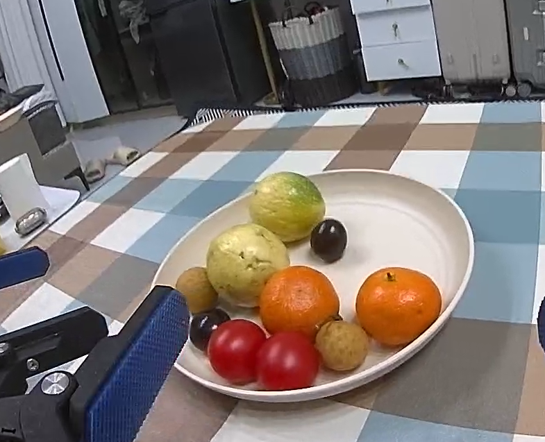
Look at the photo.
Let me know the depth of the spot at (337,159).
44.1cm from the camera.
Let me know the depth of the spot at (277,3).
223.4cm from the camera.
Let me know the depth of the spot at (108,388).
8.0cm from the camera.
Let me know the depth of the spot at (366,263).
28.5cm from the camera.
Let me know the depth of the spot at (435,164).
37.1cm from the camera.
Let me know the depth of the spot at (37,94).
186.1cm from the camera.
